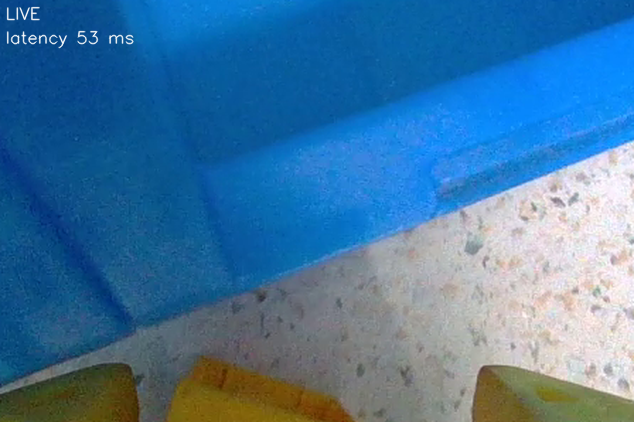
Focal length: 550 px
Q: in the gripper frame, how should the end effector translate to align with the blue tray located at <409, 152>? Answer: To center the blue tray located at <409, 152> on the tool axis, the gripper moves 1.2 cm right and 4.7 cm up.
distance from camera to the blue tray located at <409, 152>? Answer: From the viewpoint of this photo, the blue tray located at <409, 152> is 6.5 cm away.
